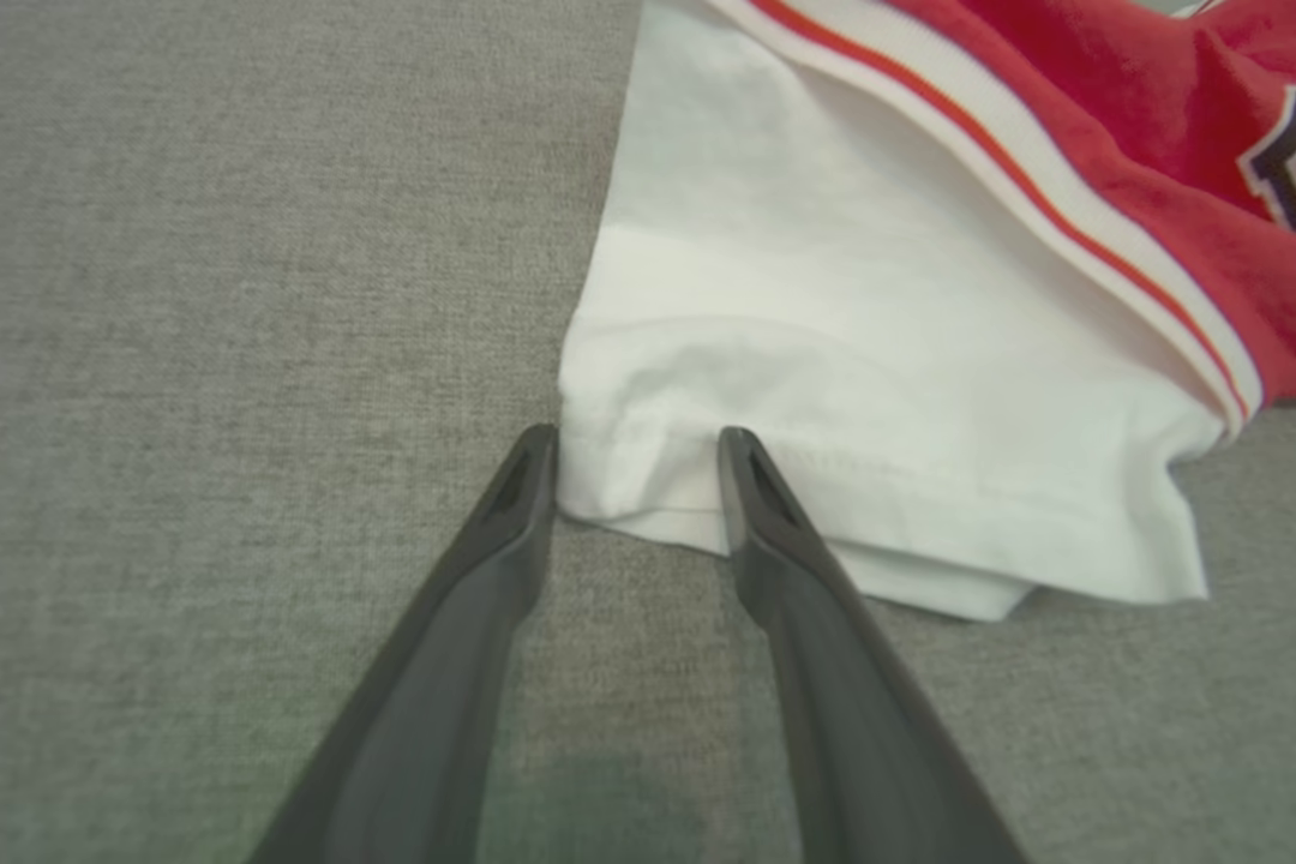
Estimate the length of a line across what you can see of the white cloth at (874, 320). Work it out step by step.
Physical size ≈ 12.6 cm
Opposite edges: (594, 252), (1212, 402)
Size in pixels = √((1212 − 594)² + (402 − 252)²) = 636 px
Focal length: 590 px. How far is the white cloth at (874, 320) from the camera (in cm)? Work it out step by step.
Distance from the camera = focal length × physical size / size in pixels = 590 × 12.6 / 636 = 11.7 cm
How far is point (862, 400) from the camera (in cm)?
10.7
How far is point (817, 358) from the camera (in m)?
0.110
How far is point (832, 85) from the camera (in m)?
0.111
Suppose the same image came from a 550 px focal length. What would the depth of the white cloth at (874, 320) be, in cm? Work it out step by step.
Distance from the camera = focal length × physical size / size in pixels = 550 × 12.6 / 636 = 10.9 cm
